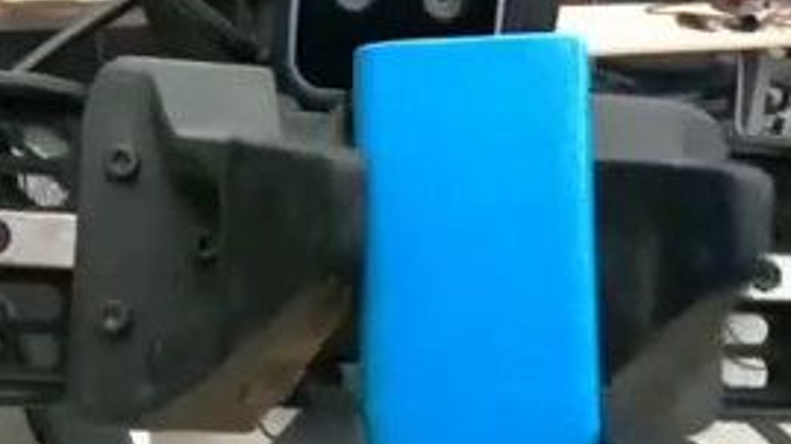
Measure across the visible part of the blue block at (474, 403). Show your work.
Actual size ~ 2.3 cm
Opposite edges: (360, 405), (598, 401)
Size in the image = sqrt((598 - 360)**2 + (405 - 401)**2) = 238 px
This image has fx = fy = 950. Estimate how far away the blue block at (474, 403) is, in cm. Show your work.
Distance from the camera = focal length * actual size / size in the image = 950 * 2.3 / 238 = 9.2 cm
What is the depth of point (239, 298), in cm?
11.1
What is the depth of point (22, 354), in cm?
16.5
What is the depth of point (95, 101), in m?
0.143
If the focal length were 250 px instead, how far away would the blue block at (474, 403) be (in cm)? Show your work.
Distance from the camera = focal length * actual size / size in the image = 250 * 2.3 / 238 = 2.4 cm
